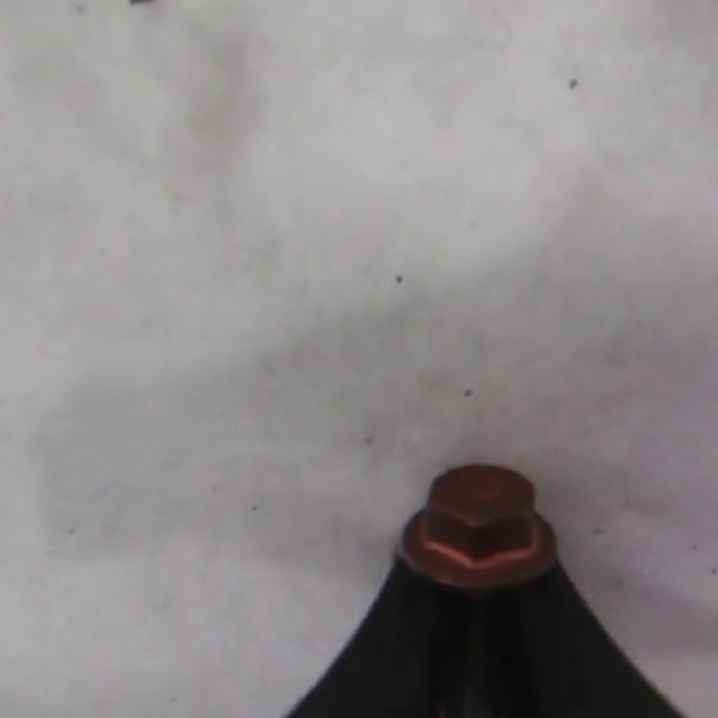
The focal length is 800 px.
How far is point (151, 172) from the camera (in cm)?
9.9
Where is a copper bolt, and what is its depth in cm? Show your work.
Location: (478, 527)
Endpoints: (406, 528), (551, 528)
Apparent span = 551 - 406 = 145 px
True span ~ 2.0 cm
Distance from the camera = focal length * true span / apparent span = 800 * 2.0 / 145 = 11.0 cm
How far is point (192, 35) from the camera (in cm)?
9.4
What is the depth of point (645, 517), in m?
0.121
